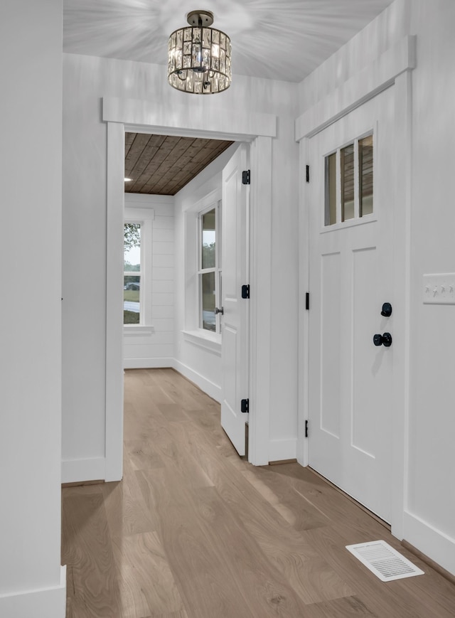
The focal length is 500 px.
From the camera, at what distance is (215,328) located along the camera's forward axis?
547 centimetres

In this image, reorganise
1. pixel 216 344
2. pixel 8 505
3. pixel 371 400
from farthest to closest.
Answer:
pixel 216 344 → pixel 371 400 → pixel 8 505

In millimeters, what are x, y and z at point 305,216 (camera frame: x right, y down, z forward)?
(474, -562, 3035)

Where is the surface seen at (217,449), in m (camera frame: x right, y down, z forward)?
(-0.07, 0.95, 3.40)

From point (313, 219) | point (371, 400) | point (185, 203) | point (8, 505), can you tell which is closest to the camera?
point (8, 505)

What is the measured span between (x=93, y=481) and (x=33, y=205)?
180cm

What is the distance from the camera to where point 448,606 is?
1696mm

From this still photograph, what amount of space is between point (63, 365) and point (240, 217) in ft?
4.81

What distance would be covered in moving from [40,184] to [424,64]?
1568 mm

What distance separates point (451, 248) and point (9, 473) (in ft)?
5.65

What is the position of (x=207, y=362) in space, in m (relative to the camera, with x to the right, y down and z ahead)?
(-0.21, 0.56, 5.25)

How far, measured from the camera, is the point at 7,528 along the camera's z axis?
156 cm

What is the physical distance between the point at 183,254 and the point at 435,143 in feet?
15.0

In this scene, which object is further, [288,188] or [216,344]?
[216,344]

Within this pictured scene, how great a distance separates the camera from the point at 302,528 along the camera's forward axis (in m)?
2.27

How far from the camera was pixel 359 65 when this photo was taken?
2508 mm

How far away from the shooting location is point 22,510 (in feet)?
5.15

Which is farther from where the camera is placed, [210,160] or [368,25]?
[210,160]

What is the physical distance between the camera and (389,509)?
2.27 meters

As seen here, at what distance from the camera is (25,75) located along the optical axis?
154 centimetres

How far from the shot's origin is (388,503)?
227cm

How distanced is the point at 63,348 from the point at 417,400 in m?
1.84

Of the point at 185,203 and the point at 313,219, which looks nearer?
the point at 313,219
